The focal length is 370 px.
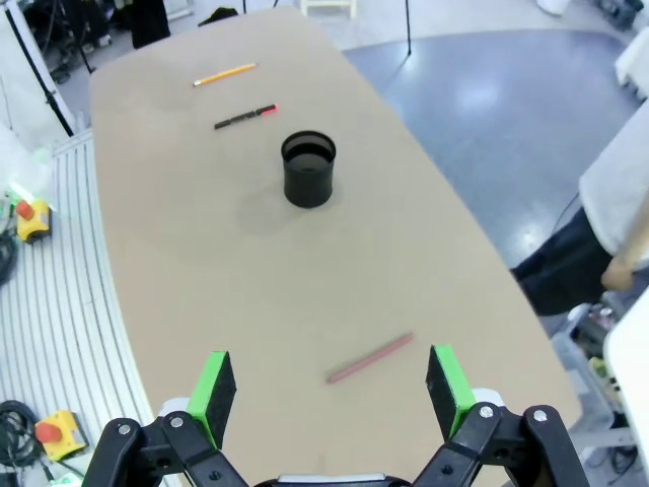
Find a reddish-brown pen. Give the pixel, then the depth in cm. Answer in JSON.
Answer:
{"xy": [370, 357], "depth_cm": 50.3}

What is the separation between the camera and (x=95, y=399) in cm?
56.9

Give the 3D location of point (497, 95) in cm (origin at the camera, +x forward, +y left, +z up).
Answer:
(214.8, -116.7, 109.5)

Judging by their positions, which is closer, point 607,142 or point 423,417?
point 423,417

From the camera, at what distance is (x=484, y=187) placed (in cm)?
180.5

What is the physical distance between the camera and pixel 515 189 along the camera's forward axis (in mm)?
1816

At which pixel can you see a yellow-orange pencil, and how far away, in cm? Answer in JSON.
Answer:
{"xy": [224, 74], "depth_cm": 73.6}

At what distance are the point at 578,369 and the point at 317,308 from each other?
54.66 inches

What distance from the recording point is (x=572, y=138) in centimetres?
205.6

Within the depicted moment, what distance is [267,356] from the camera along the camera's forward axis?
0.501 meters

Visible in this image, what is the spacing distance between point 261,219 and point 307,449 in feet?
1.179

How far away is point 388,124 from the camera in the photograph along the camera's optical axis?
0.696 m

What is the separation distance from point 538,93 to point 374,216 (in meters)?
2.487

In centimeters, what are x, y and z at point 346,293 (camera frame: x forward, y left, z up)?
(54.6, -3.1, -5.4)

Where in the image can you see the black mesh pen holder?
(309, 167)

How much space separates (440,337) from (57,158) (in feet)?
3.372

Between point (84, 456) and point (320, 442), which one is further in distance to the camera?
point (84, 456)

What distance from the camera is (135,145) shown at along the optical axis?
65.0 centimetres

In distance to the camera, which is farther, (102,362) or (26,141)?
(26,141)

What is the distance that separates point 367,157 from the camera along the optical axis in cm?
65.7
